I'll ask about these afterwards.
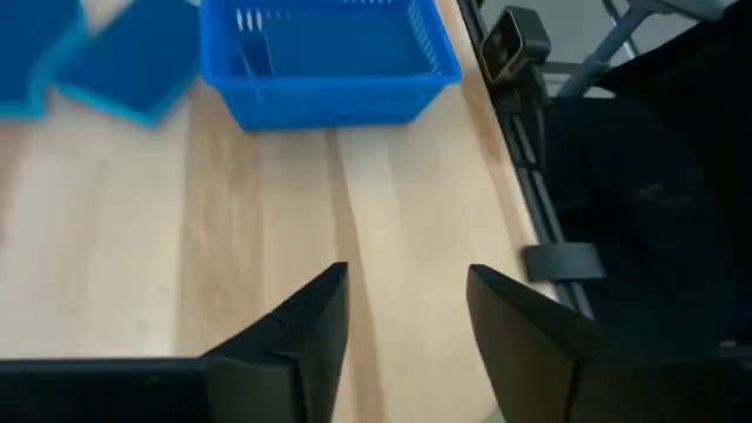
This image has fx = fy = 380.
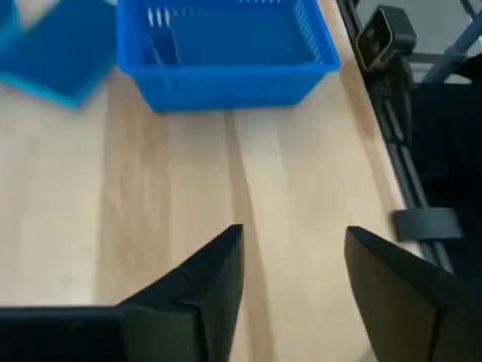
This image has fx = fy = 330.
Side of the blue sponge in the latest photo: left.
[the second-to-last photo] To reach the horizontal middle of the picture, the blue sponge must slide right.
